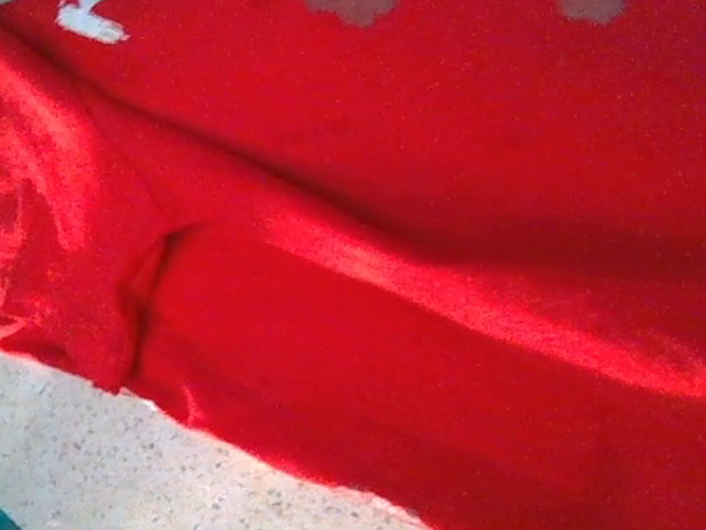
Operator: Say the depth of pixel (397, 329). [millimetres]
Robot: 217 millimetres
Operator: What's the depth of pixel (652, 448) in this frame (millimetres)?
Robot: 177 millimetres
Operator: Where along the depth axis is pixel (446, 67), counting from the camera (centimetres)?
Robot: 19.5 centimetres
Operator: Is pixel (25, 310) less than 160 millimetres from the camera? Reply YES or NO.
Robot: NO
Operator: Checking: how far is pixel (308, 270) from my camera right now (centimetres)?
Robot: 23.5 centimetres
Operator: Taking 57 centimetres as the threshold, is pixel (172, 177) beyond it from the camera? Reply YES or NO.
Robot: NO
